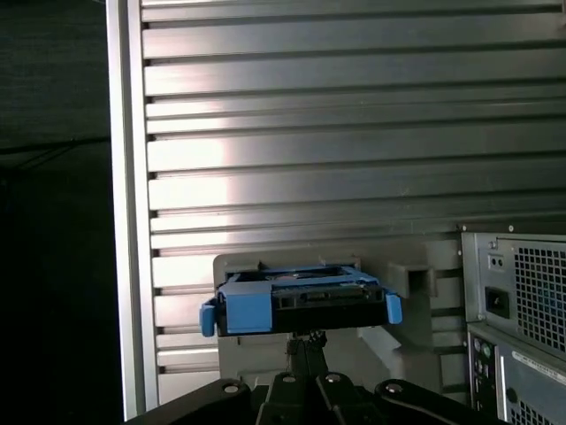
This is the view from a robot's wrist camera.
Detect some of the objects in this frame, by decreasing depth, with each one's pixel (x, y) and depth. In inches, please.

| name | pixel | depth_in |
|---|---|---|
| metal computer case | [514, 381] | 11.2 |
| blue hard drive caddy | [302, 299] | 8.1 |

